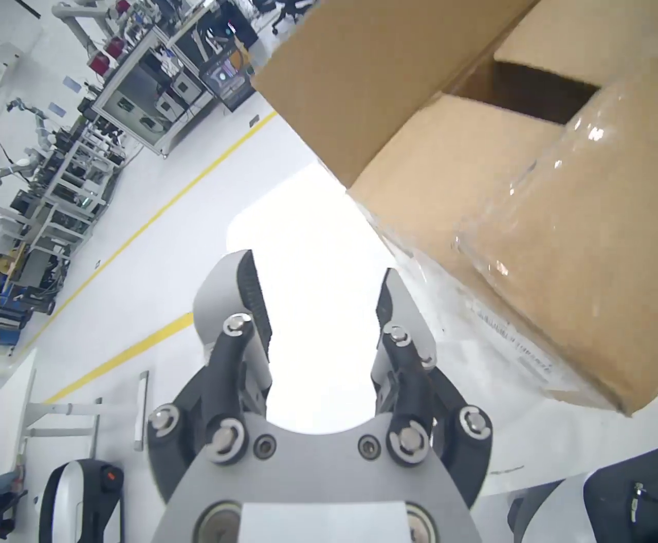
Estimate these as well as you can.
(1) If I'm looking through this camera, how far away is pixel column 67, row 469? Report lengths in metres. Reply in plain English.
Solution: 1.21 metres.
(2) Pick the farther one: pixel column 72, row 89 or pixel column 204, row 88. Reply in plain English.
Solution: That's pixel column 72, row 89.
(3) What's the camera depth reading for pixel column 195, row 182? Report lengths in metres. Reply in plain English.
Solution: 2.22 metres, roughly.
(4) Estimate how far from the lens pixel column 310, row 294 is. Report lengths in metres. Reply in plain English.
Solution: I'd say 0.42 metres.
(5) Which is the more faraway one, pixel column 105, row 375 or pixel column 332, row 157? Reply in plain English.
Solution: I think pixel column 105, row 375.
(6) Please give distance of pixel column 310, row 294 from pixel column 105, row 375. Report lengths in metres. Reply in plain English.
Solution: I get 2.34 metres.
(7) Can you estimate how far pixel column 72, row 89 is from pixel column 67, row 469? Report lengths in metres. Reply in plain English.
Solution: Just about 5.54 metres.
